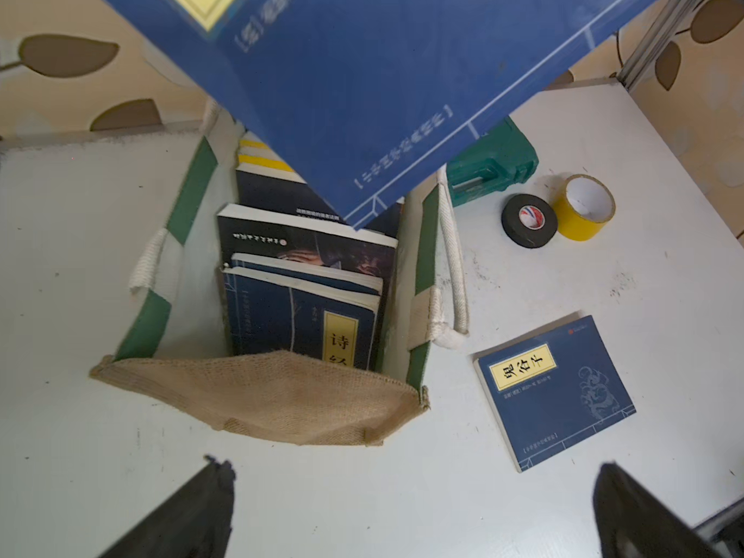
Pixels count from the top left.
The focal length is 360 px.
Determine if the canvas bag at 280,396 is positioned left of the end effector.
yep
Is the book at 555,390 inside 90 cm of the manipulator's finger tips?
yep
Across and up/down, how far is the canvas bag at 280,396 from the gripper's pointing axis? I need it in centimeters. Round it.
Left: 9 cm and down: 9 cm.
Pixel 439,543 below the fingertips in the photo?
Yep.
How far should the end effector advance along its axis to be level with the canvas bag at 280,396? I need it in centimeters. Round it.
Approx. 12 cm.
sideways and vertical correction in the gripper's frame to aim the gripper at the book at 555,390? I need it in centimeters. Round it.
Right: 18 cm and down: 24 cm.
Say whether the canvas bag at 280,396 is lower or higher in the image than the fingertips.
Higher.
